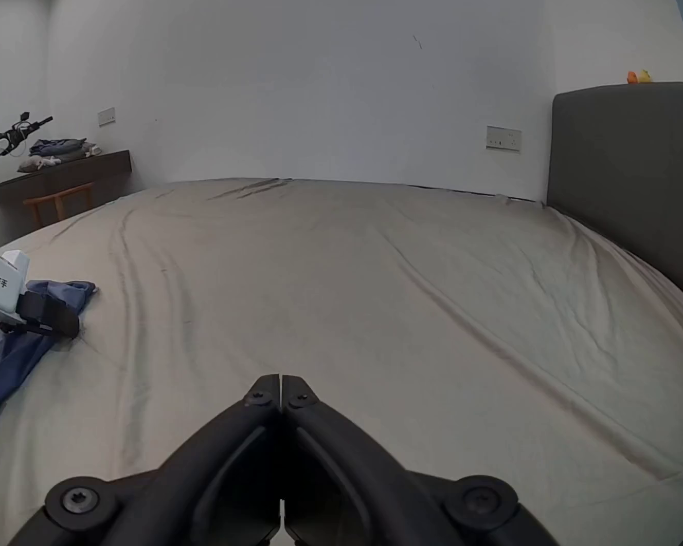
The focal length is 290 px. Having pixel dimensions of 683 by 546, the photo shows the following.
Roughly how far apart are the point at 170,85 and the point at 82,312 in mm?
1393

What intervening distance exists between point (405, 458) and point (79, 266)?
662mm

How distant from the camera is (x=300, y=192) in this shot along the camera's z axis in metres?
1.03

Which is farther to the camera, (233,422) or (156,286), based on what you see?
(156,286)

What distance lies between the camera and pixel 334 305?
389mm

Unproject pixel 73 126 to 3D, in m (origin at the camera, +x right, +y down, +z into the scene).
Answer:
(-1.794, -1.016, 1.227)

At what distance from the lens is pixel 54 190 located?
87.0cm

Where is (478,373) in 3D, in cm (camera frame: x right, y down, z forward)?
(14.8, 10.5, 28.1)

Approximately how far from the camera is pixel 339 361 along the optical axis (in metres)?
0.30

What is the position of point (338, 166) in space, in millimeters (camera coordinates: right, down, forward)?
(-4, -468, 1238)

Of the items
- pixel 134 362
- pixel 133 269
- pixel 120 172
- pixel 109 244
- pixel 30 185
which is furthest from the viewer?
pixel 120 172

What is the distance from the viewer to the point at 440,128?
111.1 cm

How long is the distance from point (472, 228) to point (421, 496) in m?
0.75

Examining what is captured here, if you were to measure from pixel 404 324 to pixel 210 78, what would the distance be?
1.41m

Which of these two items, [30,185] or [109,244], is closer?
[109,244]

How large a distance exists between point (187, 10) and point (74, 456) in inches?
68.84

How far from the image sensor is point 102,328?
29.1 cm

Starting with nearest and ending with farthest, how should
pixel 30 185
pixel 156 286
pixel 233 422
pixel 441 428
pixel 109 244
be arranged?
pixel 233 422
pixel 441 428
pixel 156 286
pixel 109 244
pixel 30 185

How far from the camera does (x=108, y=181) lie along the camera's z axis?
4.352ft

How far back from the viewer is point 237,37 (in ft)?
3.25

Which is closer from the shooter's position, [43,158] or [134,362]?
[134,362]

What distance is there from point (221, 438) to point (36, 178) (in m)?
1.68

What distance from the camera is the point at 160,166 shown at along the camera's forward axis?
132.3cm
